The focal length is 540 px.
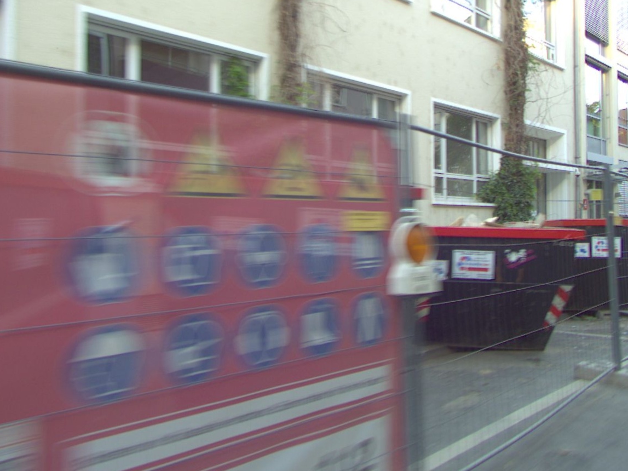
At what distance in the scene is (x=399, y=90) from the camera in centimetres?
1072

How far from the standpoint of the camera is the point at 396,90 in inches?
421

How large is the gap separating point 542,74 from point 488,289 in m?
10.6

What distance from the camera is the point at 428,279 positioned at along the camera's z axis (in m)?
6.08

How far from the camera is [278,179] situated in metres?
2.27

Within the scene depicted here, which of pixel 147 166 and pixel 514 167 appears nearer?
pixel 147 166

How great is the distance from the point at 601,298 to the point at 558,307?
68 cm

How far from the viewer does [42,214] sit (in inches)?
63.7

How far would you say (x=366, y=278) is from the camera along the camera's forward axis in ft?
32.8

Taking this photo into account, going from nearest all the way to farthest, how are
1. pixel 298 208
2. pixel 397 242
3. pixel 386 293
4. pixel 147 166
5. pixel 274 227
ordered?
pixel 147 166
pixel 274 227
pixel 298 208
pixel 397 242
pixel 386 293

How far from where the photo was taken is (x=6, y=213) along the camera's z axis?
1591mm

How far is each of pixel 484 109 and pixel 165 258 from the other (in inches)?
424

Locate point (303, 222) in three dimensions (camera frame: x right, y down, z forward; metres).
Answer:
(-0.05, -0.05, 2.26)

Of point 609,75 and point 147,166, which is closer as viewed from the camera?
point 147,166

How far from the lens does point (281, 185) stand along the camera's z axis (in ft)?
7.42

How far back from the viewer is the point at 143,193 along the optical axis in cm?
179

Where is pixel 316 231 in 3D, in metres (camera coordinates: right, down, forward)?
(0.01, -0.02, 2.31)

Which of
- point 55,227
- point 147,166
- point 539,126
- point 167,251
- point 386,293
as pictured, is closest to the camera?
point 55,227

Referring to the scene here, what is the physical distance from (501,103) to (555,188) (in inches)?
165

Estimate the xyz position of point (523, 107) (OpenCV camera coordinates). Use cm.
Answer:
(505, -300, 1328)

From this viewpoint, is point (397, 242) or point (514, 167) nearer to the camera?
point (397, 242)

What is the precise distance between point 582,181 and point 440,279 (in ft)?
40.1

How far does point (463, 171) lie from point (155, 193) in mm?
13264
